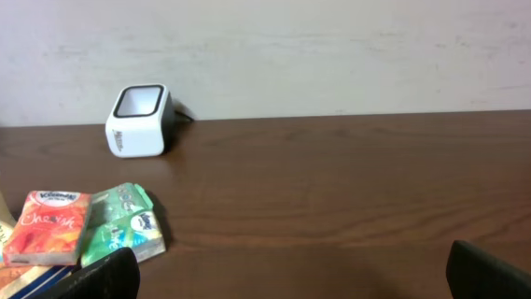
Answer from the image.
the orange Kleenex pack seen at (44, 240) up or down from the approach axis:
down
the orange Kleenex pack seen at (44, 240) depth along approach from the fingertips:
0.135 m
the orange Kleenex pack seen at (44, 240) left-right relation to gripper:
left
